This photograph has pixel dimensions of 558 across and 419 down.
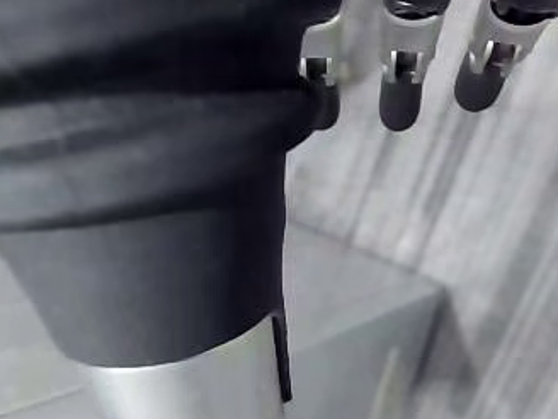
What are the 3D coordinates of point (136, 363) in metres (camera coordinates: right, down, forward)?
(-0.021, 0.022, 0.076)

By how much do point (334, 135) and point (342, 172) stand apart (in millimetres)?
53

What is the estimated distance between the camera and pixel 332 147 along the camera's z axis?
72.1cm

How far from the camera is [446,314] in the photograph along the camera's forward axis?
2.117 feet

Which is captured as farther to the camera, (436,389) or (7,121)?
(436,389)

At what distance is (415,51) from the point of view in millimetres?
170

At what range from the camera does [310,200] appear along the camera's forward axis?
74.1cm

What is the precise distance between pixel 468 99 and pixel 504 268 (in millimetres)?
475

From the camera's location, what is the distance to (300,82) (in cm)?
7.5

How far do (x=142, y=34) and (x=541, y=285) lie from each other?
629 millimetres

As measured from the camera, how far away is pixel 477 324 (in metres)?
0.625

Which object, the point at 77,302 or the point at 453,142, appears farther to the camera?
the point at 453,142

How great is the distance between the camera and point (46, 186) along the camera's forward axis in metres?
0.063

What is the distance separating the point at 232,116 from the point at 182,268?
0.072 ft

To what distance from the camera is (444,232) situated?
642 millimetres

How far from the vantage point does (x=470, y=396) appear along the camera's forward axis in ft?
2.074

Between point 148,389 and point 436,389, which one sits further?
point 436,389

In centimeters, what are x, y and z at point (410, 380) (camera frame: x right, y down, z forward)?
(17.1, 22.3, 65.2)

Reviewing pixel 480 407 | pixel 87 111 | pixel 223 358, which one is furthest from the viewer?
pixel 480 407

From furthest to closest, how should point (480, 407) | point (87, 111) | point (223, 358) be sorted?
point (480, 407) > point (223, 358) > point (87, 111)

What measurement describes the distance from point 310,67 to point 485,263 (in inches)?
21.44

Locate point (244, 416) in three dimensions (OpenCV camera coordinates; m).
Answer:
(-0.006, 0.035, 0.086)
